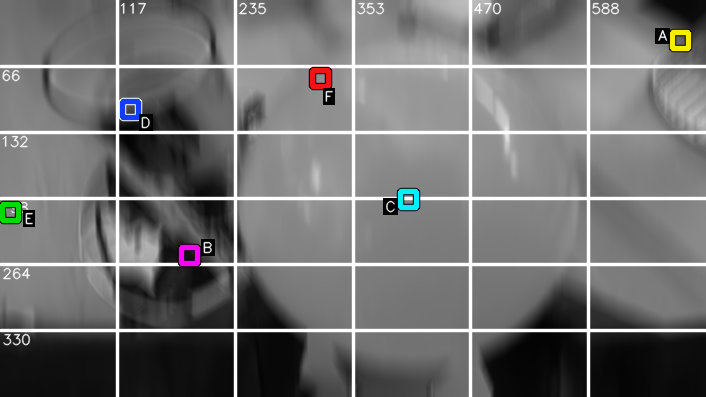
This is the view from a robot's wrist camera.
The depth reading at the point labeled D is 7.9 cm.
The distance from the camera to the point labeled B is 12.4 cm.
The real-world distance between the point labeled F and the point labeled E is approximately 16.5 cm.
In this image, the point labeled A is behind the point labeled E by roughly 6.3 cm.
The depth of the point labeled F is 6.2 cm.
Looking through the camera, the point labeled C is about 5.3 cm away.
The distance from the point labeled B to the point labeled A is 29.0 cm.
